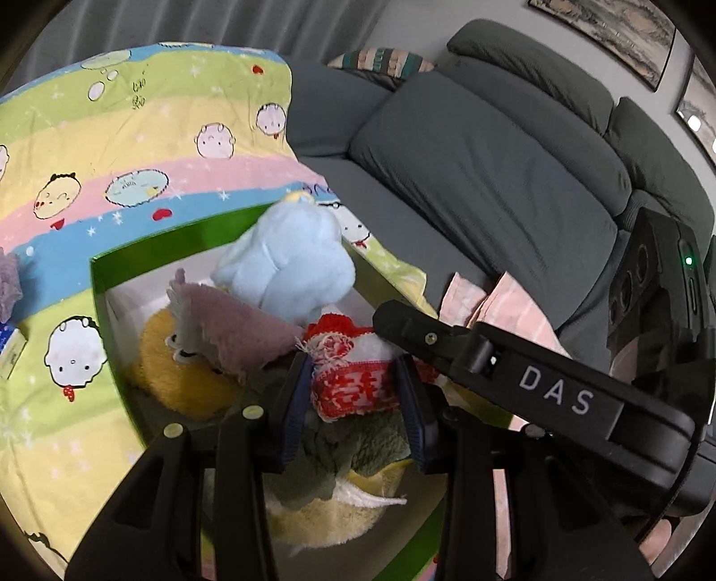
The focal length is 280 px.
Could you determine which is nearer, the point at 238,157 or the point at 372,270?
the point at 372,270

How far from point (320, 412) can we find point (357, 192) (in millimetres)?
492

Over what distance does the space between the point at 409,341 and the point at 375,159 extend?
595 mm

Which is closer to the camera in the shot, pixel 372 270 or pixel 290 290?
pixel 290 290

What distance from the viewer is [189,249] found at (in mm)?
191

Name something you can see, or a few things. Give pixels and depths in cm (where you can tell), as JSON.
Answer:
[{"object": "purple plush", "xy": [232, 322], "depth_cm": 13.7}, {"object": "grey-green plush", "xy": [358, 447], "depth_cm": 11.8}, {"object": "red-and-white knitted cloth", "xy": [353, 385], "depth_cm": 11.2}, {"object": "light blue plush", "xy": [286, 268], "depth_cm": 17.9}, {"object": "grey sofa", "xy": [470, 179], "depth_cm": 51.3}, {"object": "open green box", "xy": [95, 286]}]

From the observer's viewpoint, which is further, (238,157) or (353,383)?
(238,157)

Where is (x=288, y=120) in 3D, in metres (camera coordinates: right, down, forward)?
(-0.151, -0.375, 0.498)

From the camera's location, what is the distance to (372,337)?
126mm

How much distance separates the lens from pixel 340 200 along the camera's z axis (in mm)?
476

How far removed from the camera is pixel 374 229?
448 millimetres

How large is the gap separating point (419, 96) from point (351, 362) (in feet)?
2.31

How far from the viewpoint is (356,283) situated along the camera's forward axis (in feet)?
0.79

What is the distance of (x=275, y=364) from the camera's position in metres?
0.14

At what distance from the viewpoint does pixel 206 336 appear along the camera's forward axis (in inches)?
5.27

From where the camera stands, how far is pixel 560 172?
471 mm

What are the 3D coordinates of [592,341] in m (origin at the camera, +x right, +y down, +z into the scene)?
(0.561, 0.117, 0.473)

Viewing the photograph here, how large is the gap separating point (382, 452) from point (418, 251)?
389 mm
